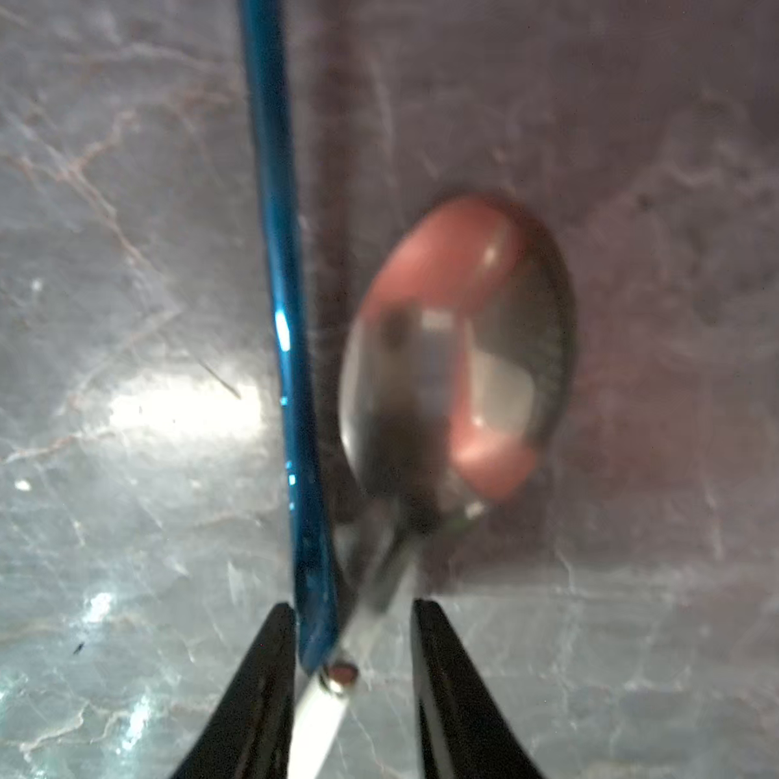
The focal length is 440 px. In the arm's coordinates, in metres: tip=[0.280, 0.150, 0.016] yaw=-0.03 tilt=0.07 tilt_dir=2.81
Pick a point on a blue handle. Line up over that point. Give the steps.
Blue handle: at (283, 303)
Where the gripper would land: (357, 593)
Offset right in the picture: about -0.013 m
Offset up in the picture: about 0.066 m
Picture right, in the arm's axes = (cos(yaw), sin(yaw)) = (cos(-0.03), sin(-0.03)) = (1.000, -0.030)
Picture up, in the arm's axes = (-sin(yaw), cos(yaw)) = (0.030, 1.000)
Move = offset right * picture right + offset up * picture up = -0.013 * (1.000, -0.030) + 0.066 * (0.030, 1.000) = (-0.011, 0.066) m
Target = tip + move = (0.280, 0.150) + (-0.011, 0.066) = (0.269, 0.216) m
Length of the move = sqrt((-0.011)^2 + 0.066^2) = 0.067 m
Lined up before the move (within 0.02 m)? 0.067 >= 0.02, so no
